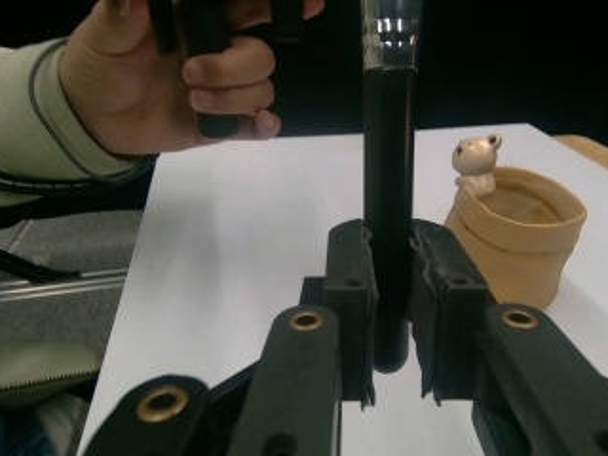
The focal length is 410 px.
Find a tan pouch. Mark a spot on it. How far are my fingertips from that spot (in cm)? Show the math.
Where the fingertips would meet: at (383, 252), depth ≈ 11.2 cm
Tan pouch: at (515, 228), depth ≈ 22.4 cm
Ahead = object depth − fingertip depth = 22.4 − 11.2 = 11.2 cm
Right of the fingertips ≈ 8.1 cm
Down from the fingertips ≈ -0.6 cm
Straight-line distance = √(ahead² + right² + down²) = √(11.2² + 8.1² + (-0.6)²) = 13.8 cm
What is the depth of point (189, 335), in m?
0.247
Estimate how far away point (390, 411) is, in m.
0.210
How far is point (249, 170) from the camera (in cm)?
43.7
